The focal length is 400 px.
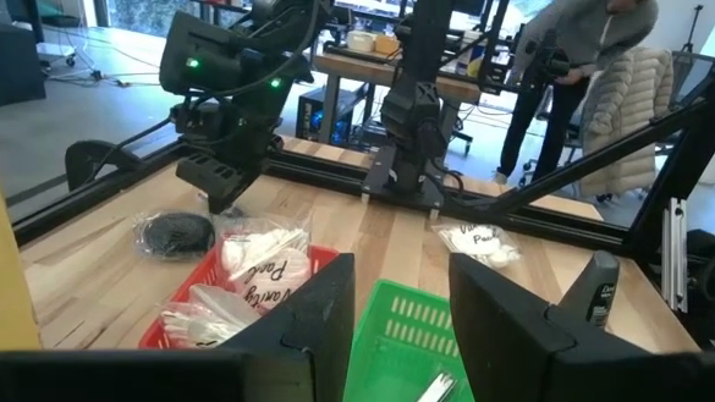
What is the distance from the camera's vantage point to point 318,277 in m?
0.087

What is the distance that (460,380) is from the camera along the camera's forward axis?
1.098 feet

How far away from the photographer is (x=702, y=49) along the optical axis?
3.217 meters

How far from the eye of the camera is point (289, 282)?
1.178 feet

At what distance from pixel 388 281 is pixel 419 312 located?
0.039 m

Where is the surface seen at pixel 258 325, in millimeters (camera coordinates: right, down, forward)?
(-16, 20, 65)

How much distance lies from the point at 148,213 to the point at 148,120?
306.5cm

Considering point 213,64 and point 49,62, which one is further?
point 49,62

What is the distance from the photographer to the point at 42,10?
401.3cm

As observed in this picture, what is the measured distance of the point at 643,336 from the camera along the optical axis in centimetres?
42.4

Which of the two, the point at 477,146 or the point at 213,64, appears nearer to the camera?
the point at 213,64

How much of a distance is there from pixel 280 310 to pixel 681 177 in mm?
632

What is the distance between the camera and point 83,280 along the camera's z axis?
382 mm

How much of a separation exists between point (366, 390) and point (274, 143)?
0.306 meters

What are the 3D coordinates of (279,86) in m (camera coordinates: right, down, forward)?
(-0.083, -0.123, 0.427)

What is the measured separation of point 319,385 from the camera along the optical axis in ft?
0.204
